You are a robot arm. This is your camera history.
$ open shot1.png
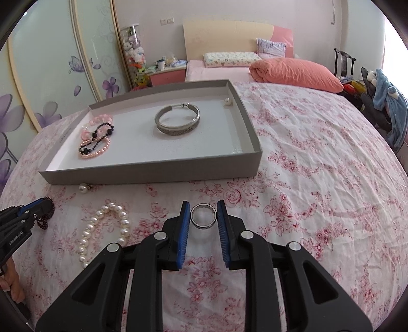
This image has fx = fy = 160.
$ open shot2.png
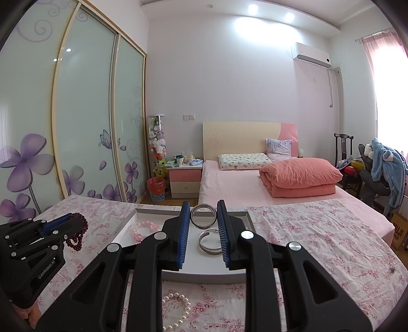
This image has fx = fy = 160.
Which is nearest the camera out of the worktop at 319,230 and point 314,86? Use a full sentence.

Comparing the worktop at 319,230 with point 314,86, the nearer to the camera is the worktop at 319,230.

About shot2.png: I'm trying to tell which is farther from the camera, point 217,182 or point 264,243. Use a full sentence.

Of point 217,182 and point 264,243, the one farther from the camera is point 217,182.

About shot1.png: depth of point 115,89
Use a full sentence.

In camera coordinates, point 115,89 has a depth of 155.0 cm.

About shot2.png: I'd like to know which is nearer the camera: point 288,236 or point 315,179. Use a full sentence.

Comparing point 288,236 with point 315,179, the nearer to the camera is point 288,236.

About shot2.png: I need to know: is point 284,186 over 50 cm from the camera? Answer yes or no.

Yes

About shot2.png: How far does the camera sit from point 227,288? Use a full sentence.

Point 227,288 appears at a camera distance of 20.9 cm.

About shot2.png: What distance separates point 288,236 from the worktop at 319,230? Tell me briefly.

Straight-line distance, point 288,236 to the worktop at 319,230: 10.2 cm.

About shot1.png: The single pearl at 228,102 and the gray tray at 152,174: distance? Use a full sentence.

The estimated distance from the gray tray at 152,174 to the single pearl at 228,102 is 18.1 cm.

